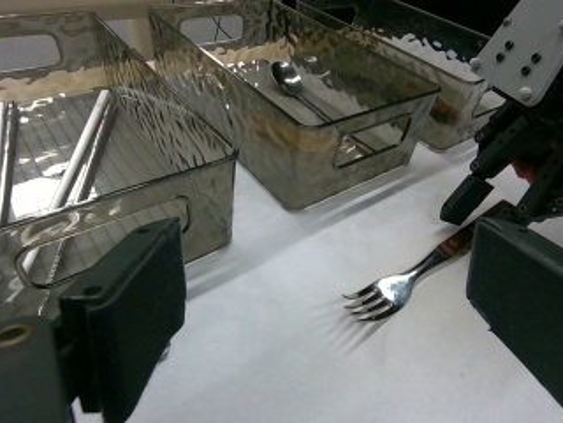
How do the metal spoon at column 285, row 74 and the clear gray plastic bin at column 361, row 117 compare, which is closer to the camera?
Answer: clear gray plastic bin
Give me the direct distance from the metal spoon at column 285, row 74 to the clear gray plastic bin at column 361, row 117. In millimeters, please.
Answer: 200
